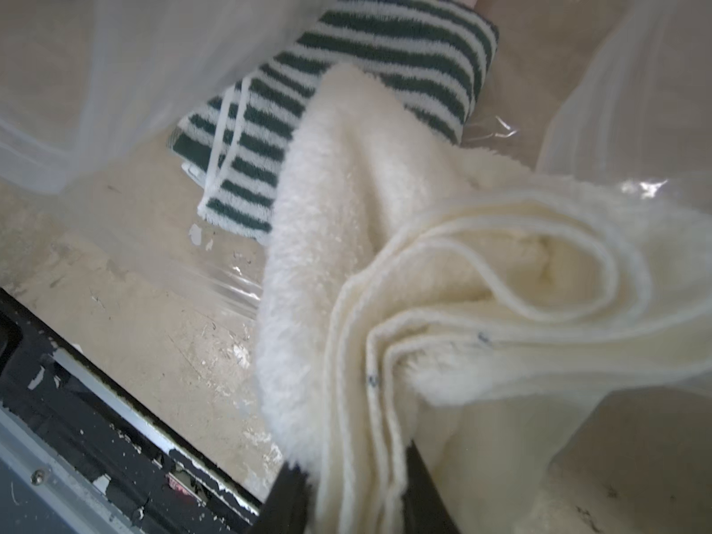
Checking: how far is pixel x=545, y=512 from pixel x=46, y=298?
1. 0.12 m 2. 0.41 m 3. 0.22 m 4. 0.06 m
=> 2
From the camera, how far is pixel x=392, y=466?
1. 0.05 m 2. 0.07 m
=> 2
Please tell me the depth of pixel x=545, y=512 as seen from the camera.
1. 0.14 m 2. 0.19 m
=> 2
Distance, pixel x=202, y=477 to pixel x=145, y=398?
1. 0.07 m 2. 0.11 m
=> 1
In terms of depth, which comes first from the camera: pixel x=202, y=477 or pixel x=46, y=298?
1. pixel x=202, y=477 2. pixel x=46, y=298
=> 1
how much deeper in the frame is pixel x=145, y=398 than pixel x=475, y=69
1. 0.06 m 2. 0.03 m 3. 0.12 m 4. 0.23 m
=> 1
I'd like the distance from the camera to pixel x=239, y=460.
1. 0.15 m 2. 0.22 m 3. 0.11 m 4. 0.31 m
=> 2
